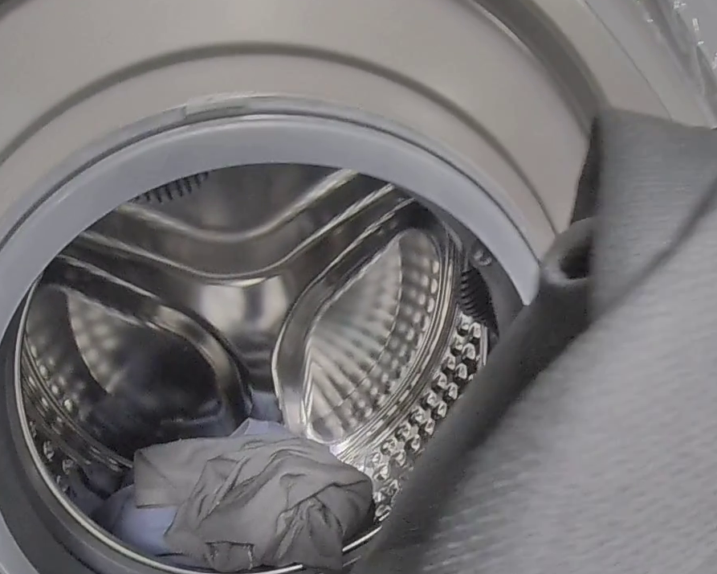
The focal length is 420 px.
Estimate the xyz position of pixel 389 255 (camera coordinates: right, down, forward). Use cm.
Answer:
(3.6, -3.8, 51.9)

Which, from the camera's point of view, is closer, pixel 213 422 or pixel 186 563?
pixel 186 563

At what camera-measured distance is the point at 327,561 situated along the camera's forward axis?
282 mm

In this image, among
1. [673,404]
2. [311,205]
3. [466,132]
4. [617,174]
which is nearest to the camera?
[673,404]

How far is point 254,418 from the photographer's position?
1.567ft

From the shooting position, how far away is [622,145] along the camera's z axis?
2.92 inches

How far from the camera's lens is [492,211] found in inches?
7.16

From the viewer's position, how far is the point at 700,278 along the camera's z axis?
5.4cm

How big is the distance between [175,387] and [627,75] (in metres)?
0.506

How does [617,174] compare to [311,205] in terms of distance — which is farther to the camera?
[311,205]

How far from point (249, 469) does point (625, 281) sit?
325mm

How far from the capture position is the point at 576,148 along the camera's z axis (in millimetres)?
189

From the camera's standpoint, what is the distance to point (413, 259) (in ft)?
1.735

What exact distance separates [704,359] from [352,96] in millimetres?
146

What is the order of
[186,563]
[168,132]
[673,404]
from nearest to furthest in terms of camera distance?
[673,404]
[168,132]
[186,563]

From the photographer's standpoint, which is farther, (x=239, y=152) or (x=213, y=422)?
(x=213, y=422)

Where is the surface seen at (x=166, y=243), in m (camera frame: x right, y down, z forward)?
(-0.185, -0.047, 0.417)

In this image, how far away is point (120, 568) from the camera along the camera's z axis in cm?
22.9

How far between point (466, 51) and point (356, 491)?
31.9cm

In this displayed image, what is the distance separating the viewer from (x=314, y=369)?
50.2 centimetres

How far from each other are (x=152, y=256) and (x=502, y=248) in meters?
0.349

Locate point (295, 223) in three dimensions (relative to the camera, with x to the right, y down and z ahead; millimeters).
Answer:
(-63, -63, 442)

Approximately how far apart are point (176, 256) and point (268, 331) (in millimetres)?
120
